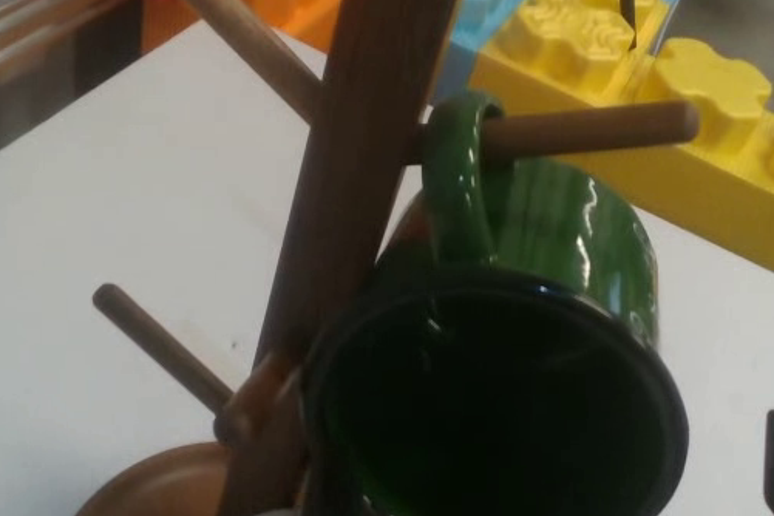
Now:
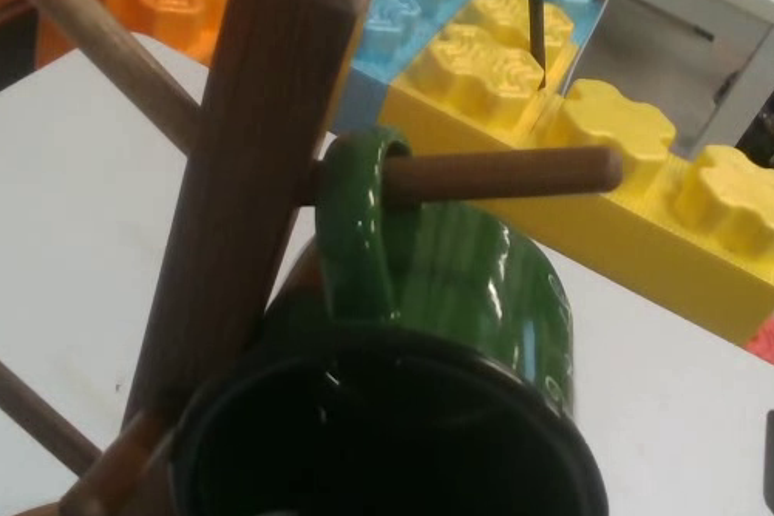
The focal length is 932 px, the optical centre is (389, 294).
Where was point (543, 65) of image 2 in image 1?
[633, 26]
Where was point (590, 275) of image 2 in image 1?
[686, 236]
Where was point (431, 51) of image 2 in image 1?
[520, 17]
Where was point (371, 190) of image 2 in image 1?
[471, 149]
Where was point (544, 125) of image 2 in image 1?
[635, 87]
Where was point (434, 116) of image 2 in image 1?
[523, 82]
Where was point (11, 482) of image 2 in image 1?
[143, 430]
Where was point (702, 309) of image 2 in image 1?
out of view
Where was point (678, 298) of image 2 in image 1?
out of view
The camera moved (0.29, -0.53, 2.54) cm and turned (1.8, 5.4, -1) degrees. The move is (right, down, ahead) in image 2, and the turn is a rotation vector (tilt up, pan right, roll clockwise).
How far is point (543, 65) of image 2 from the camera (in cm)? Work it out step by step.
Same point in image 1: (633, 26)
Lens distortion: small
Corrected for the turn = (633, 26) rotated by (-1.8, -5.4, 1) degrees = (544, 66)
Disparity in x = 544 - 543 = 1 px, too small to triangulate
Estimated depth ≈ 96.3 cm
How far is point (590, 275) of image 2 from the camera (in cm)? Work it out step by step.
Same point in image 1: (686, 236)
Lens distortion: small
Corrected for the turn = (686, 236) rotated by (-1.8, -5.4, 1) degrees = (592, 271)
Disparity in y = 271 - 275 = -4 px, too small to triangulate
Estimated depth ≈ 66.2 cm
